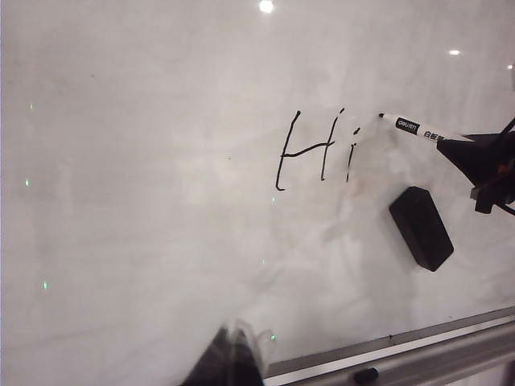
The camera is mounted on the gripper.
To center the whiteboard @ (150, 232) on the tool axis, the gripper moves 103 mm left and 126 mm down.
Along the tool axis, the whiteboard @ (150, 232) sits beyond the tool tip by 227 mm.
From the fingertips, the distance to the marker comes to 369 mm.
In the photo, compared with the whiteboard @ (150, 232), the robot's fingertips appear lower.
